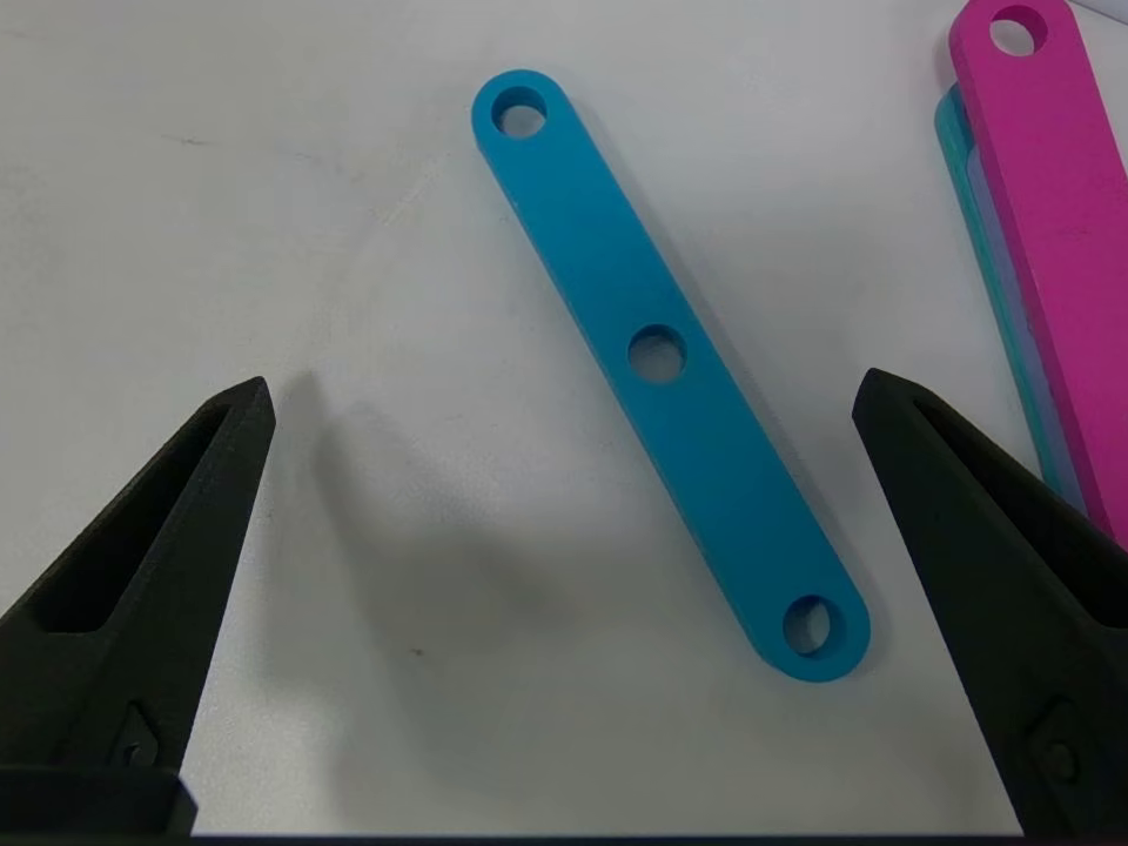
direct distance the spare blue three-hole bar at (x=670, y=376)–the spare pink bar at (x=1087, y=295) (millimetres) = 67
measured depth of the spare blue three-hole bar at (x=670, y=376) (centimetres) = 13.2
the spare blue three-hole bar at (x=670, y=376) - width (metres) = 0.018
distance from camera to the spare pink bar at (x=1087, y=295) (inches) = 4.8
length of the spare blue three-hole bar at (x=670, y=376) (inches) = 4.6
